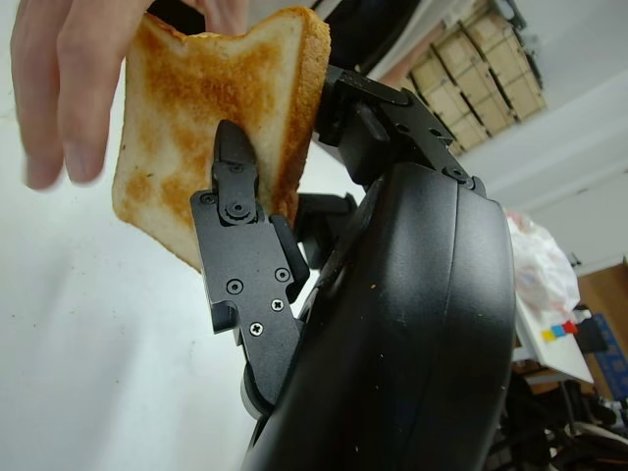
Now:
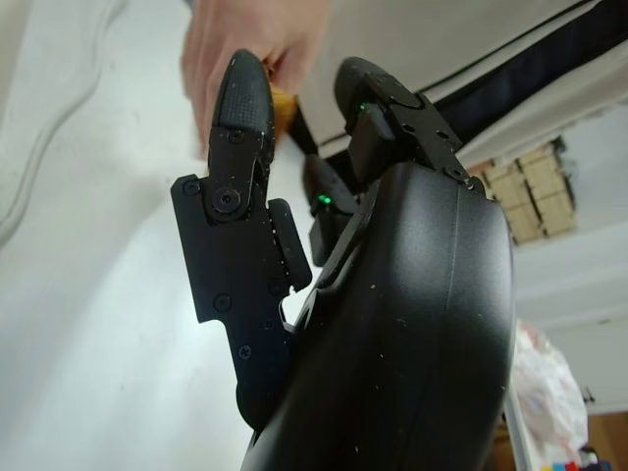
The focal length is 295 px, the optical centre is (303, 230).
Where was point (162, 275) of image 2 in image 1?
[122, 260]
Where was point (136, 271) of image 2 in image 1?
[91, 264]
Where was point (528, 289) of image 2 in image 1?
[507, 178]
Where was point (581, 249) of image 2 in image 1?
[552, 126]
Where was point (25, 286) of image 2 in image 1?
out of view
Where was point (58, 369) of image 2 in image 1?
[37, 385]
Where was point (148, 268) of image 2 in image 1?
[104, 257]
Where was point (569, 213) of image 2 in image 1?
[537, 92]
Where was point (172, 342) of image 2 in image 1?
[156, 324]
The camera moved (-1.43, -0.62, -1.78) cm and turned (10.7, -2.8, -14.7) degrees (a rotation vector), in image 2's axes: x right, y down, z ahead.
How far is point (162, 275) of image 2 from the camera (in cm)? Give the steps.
Match in image 1: (122, 260)
Lens distortion: small
Corrected for the turn = (122, 260) rotated by (-10.7, 2.8, 14.7) degrees = (129, 269)
Parallax in x = 129 - 162 = -33 px
Pixels from centre = 129 - 303 = -174 px
Depth = (focal length × move right - pixels from centre × move ahead) / parallax = (295 × (-1.43) - (-174) × (-1.78)) / (-33) = (-421.85 - 309.72) / (-33) = -731.57 / (-33) = 22.2 cm
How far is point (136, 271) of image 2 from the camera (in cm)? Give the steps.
Match in image 1: (91, 264)
Lens distortion: small
Corrected for the turn = (91, 264) rotated by (-10.7, 2.8, 14.7) degrees = (99, 265)
Parallax in x = 99 - 136 = -37 px
Pixels from centre = 99 - 303 = -204 px
Depth = (focal length × move right - pixels from centre × move ahead) / parallax = (295 × (-1.43) - (-204) × (-1.78)) / (-37) = (-421.85 - 363.12) / (-37) = -784.97 / (-37) = 21.2 cm
